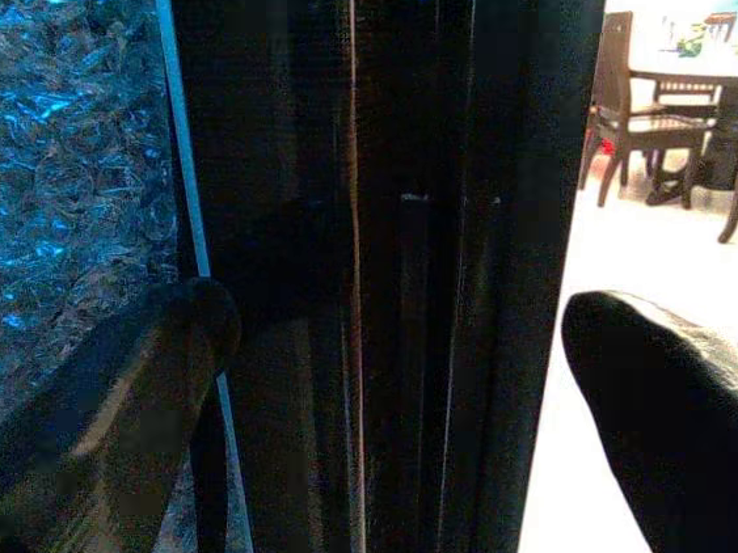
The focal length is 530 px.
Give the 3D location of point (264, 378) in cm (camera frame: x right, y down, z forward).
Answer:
(-2.2, 2.1, 11.1)

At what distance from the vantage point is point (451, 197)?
10.3 centimetres

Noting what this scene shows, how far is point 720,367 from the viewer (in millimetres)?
70

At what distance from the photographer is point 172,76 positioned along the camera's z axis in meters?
0.081

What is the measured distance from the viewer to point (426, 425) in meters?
0.133

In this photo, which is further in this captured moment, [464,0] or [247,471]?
[247,471]

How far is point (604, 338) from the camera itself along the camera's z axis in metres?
0.092

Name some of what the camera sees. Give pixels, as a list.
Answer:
- dining table (715, 68)

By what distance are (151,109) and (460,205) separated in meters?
0.060

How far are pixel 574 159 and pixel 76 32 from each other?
88 millimetres

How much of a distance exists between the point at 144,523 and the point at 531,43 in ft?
0.308

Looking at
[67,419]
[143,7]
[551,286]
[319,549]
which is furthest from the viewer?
[319,549]

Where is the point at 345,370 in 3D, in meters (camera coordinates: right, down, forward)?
(-0.005, 0.019, 0.109)

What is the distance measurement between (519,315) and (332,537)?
75 millimetres

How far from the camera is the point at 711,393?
0.067 m

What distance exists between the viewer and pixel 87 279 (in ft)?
0.319

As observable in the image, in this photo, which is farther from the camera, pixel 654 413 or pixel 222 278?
pixel 222 278

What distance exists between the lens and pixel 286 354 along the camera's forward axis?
108 millimetres
